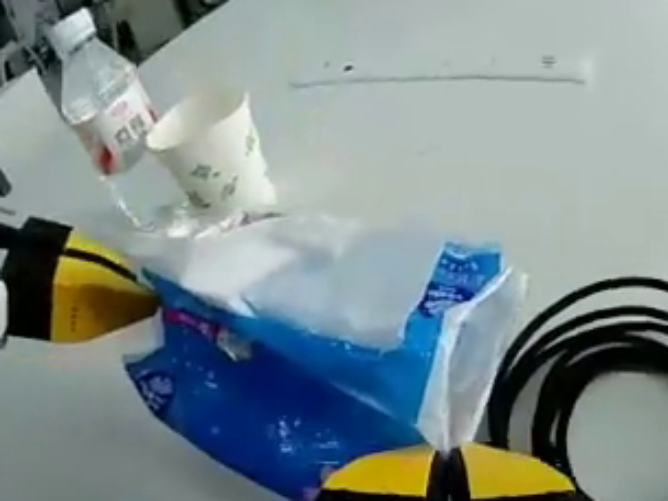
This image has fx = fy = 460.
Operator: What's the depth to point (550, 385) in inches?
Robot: 7in
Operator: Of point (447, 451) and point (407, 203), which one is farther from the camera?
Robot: point (407, 203)
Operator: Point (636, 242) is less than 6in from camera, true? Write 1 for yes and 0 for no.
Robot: 0
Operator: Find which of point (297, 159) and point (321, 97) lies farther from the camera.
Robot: point (321, 97)
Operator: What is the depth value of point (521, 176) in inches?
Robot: 11in
